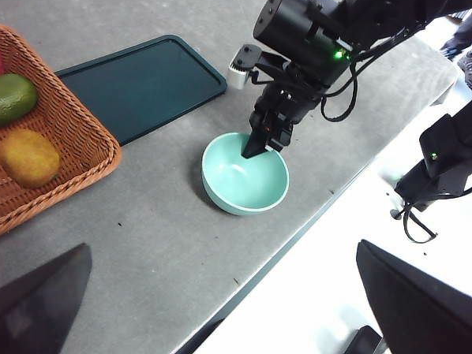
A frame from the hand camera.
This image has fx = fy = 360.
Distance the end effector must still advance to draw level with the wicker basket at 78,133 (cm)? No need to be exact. 33
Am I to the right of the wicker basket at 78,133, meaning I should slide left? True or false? True.
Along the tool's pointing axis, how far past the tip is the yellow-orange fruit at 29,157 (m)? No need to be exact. 0.27
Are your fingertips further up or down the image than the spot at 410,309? Up.
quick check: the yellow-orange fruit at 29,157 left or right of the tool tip left
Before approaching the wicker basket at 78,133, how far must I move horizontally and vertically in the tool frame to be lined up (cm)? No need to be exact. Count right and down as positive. (-19, 5)
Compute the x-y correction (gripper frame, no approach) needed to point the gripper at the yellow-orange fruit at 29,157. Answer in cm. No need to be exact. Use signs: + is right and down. (-22, 6)
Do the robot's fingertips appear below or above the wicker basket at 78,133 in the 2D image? Below.
